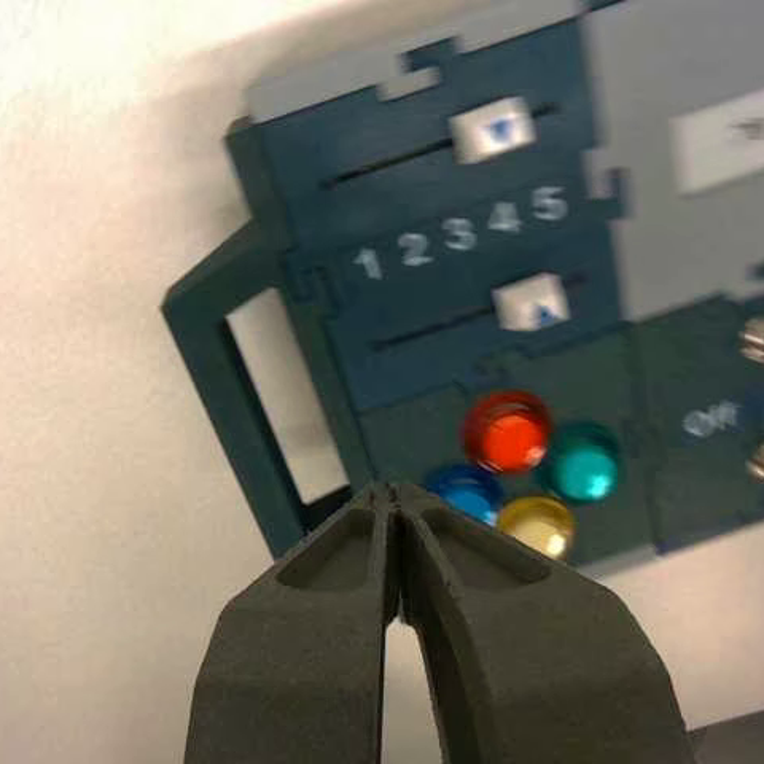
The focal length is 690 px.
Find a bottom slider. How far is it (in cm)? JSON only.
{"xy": [530, 303], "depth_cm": 22.7}
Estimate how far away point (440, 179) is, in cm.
21.0
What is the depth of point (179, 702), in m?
0.40
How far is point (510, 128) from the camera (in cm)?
19.2
